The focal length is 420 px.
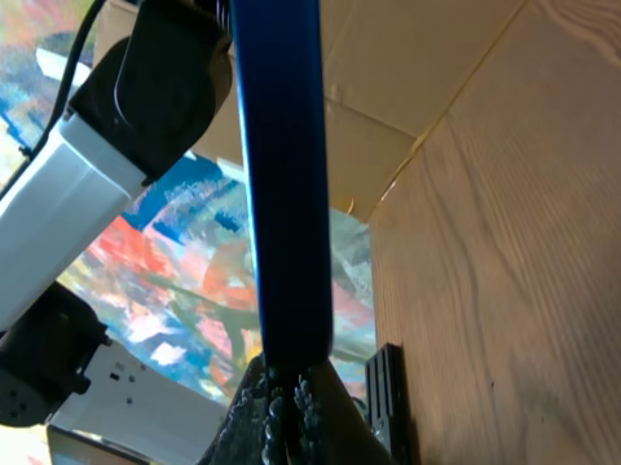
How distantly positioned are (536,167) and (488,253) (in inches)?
4.14

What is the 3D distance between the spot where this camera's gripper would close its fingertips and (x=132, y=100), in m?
0.16

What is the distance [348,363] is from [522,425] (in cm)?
89.1

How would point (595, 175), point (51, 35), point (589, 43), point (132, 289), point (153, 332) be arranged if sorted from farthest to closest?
point (153, 332)
point (132, 289)
point (51, 35)
point (589, 43)
point (595, 175)

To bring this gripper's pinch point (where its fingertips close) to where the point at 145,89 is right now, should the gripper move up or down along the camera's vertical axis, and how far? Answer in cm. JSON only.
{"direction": "up", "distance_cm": 10.2}

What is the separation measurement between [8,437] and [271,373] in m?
2.24

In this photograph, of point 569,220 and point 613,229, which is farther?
point 569,220

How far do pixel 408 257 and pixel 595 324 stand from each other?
1.092 ft

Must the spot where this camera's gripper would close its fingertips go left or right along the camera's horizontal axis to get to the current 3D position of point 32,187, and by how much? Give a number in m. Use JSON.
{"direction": "left", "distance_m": 0.143}

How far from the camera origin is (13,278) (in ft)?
0.82

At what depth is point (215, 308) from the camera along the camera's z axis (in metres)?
1.13

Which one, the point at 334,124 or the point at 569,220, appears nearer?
the point at 569,220

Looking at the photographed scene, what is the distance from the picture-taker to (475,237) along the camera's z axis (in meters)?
0.52

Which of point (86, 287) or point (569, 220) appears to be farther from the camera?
point (86, 287)

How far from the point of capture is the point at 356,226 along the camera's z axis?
3.030 feet

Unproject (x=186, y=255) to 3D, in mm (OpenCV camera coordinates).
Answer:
(-304, 56, 1011)

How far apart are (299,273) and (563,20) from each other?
0.60 metres

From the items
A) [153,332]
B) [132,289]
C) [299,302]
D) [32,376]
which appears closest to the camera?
[299,302]

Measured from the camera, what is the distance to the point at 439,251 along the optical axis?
0.59 metres

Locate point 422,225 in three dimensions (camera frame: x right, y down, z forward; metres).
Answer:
(0.169, -0.011, 0.657)

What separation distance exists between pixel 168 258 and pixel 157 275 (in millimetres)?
77

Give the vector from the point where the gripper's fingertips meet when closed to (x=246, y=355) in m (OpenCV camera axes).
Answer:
(-0.189, 0.342, 1.173)

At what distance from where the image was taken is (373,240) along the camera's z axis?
818 mm

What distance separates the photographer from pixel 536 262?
0.42 metres

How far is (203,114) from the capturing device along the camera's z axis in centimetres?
20.2

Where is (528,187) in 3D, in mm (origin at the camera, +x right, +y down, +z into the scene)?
(233, -48, 469)

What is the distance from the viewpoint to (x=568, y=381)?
33.9cm
